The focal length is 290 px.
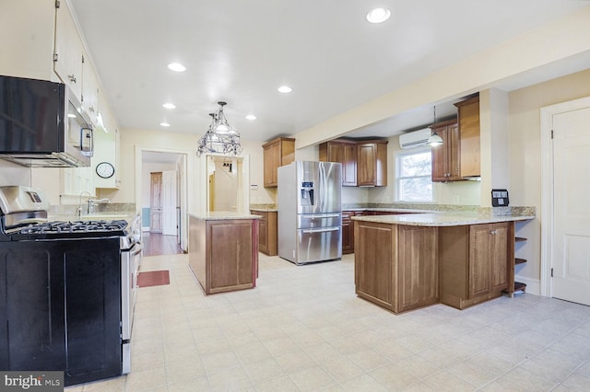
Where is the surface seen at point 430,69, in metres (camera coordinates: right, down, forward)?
(1.38, -1.29, 2.90)

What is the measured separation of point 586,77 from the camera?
2.85 meters

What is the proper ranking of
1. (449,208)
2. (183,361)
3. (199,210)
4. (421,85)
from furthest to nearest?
1. (199,210)
2. (449,208)
3. (421,85)
4. (183,361)

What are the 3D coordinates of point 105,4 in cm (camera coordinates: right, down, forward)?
(-129, -131, 194)

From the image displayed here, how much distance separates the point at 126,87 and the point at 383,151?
4630 mm

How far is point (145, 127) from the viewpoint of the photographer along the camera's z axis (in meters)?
5.20

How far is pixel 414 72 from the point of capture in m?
2.97

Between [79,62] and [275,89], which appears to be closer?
[79,62]

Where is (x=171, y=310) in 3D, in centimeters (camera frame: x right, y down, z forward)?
(-120, 112, 279)

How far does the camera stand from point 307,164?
475 cm

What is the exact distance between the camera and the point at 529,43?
7.48ft

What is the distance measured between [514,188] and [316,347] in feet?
9.81

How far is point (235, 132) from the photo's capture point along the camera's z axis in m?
4.01

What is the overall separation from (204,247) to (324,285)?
153 cm

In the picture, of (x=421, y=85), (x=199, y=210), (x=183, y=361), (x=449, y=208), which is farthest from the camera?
(x=199, y=210)

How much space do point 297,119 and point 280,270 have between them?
2.47 m

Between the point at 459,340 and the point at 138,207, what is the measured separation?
5.24 metres

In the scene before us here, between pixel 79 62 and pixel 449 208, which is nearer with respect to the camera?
pixel 79 62

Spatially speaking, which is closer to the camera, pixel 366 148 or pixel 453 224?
pixel 453 224

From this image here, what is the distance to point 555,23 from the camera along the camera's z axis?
2131 mm

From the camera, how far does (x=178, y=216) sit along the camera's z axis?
646cm

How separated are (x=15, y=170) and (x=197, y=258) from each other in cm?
216

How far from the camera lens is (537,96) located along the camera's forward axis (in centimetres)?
320
